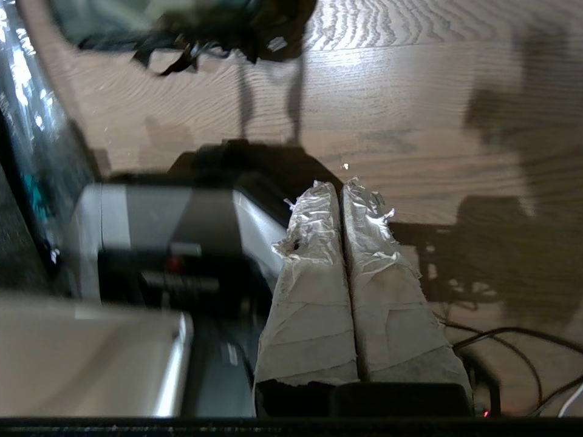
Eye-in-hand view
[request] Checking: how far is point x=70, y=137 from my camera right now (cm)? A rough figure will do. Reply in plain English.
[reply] The camera sees point x=70, y=137 at a depth of 85 centimetres.
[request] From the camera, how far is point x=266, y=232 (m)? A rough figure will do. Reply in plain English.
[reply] From the viewpoint of this photo, point x=266, y=232 is 0.52 metres away.
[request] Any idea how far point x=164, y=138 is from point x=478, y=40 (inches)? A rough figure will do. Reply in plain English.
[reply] In the real scene, point x=164, y=138 and point x=478, y=40 are separated by 23 inches, point to point.
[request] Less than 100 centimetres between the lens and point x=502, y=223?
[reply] Yes
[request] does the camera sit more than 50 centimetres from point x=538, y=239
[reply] Yes
